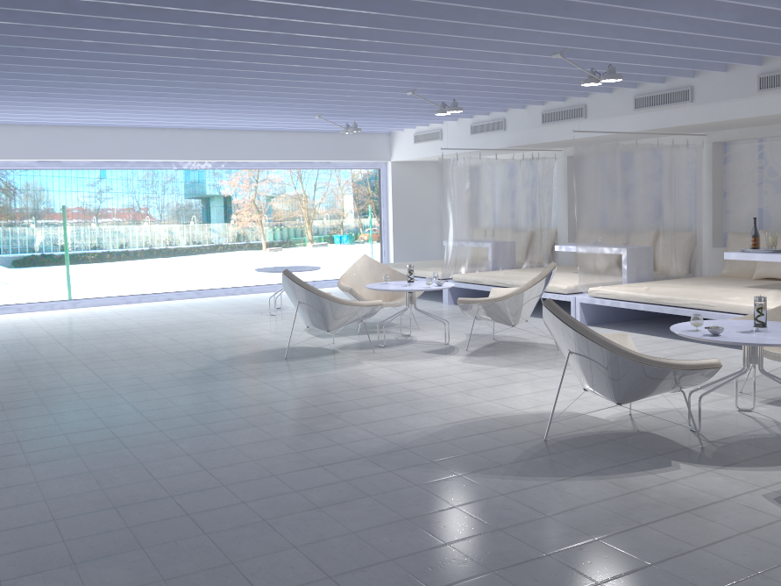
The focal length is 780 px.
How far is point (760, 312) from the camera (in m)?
4.211
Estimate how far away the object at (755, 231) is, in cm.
725.3
